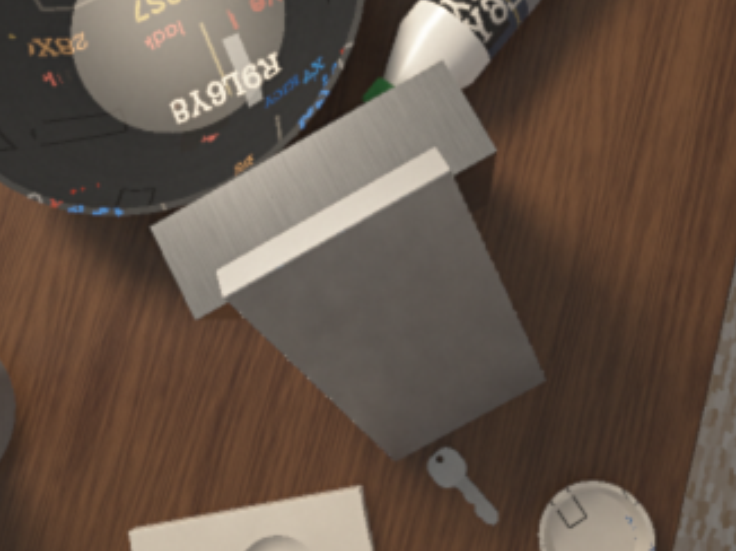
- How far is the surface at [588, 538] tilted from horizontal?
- 0 deg
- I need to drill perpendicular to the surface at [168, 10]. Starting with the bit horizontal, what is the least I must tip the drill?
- 90 deg
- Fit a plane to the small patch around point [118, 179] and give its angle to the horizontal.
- 48 deg
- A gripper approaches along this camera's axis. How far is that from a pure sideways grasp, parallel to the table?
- 81 deg
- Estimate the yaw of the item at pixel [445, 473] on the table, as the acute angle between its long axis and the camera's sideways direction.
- 48 deg
